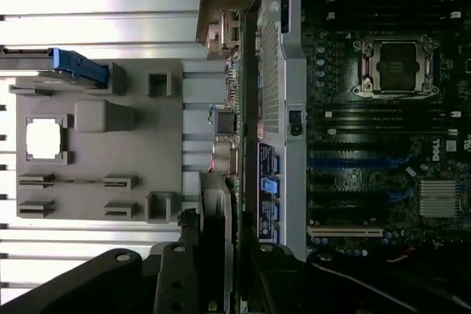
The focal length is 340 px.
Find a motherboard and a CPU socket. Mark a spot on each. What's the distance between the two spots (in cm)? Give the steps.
Motherboard: at (388, 53), depth ≈ 39.8 cm
CPU socket: at (396, 70), depth ≈ 39.8 cm
Offset across the image ≈ 2.2 cm
Depth offset = 39.8 − 39.8 = 0.0 cm
Distance = √(offset across the image² + depth offset²) = √(2.2² + 0.0²) = 2.2 cm
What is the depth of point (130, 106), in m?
0.431
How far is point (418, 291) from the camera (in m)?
0.083
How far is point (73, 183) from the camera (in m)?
0.421
